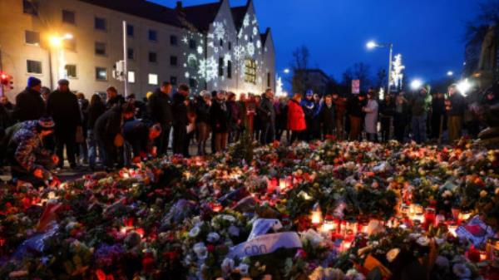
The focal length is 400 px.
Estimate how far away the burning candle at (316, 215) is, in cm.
391.8
